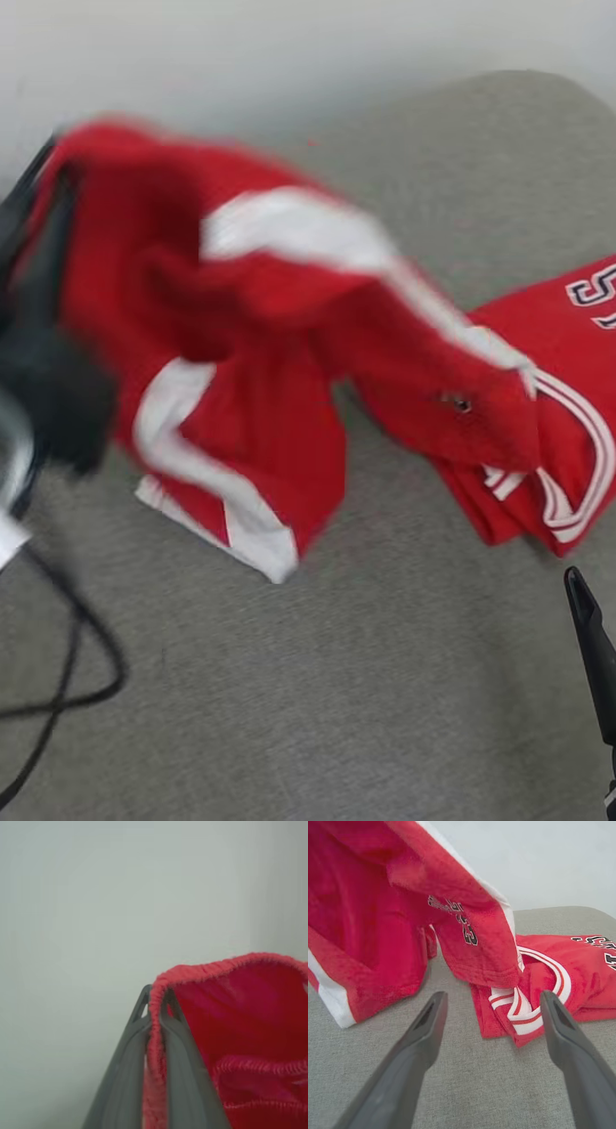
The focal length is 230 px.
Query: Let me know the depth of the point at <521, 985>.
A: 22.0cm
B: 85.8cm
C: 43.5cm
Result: A
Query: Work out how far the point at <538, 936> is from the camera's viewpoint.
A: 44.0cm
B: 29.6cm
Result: B
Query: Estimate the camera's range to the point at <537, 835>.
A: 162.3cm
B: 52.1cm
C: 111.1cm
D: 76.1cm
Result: B
